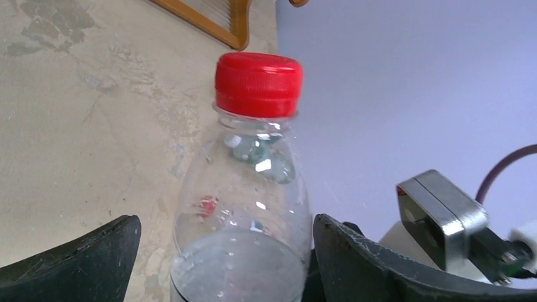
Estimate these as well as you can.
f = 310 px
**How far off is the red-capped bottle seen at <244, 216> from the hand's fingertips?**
My estimate: 0.018 metres.

